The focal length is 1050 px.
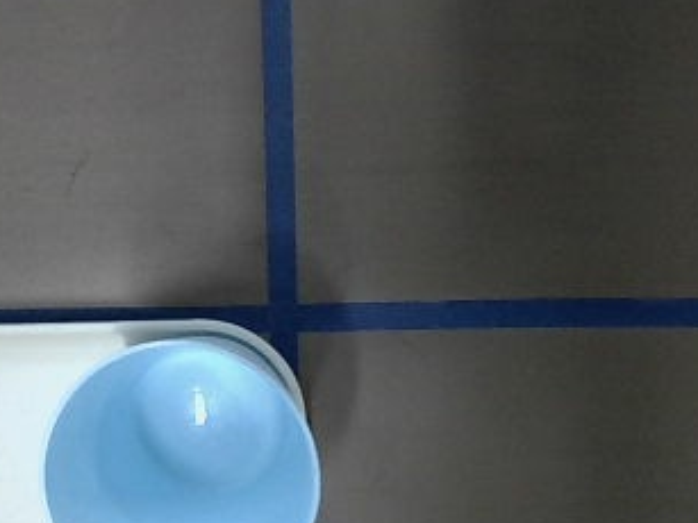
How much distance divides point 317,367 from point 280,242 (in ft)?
0.148

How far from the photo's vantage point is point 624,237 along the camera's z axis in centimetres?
36.6

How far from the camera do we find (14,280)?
0.359 meters

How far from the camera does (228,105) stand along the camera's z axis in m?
0.357

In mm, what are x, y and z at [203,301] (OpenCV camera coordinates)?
(-50, 14, 362)

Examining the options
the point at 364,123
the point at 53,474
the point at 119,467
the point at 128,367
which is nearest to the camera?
the point at 53,474

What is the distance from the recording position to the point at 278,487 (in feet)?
1.091

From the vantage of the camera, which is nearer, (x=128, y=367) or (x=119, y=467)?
(x=128, y=367)

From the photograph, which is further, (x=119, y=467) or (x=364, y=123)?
(x=364, y=123)

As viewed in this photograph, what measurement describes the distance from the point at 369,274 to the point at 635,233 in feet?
0.300

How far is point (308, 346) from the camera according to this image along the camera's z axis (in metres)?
0.365

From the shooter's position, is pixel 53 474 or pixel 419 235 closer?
pixel 53 474

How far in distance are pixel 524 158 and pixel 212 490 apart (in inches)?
6.14

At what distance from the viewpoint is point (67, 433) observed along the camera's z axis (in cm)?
29.5

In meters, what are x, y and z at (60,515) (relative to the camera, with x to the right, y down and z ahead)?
(-0.080, 0.071, 0.286)

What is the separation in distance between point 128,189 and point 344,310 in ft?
0.277

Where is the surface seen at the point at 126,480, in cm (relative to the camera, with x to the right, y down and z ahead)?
(-7.3, 7.2, 33.7)

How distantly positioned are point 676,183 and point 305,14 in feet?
0.449

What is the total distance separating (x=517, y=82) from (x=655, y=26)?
49 mm

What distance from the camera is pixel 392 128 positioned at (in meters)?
0.360

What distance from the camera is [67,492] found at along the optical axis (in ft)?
0.965

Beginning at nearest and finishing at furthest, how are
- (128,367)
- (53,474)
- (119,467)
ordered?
(53,474), (128,367), (119,467)

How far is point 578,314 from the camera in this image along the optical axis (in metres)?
0.367
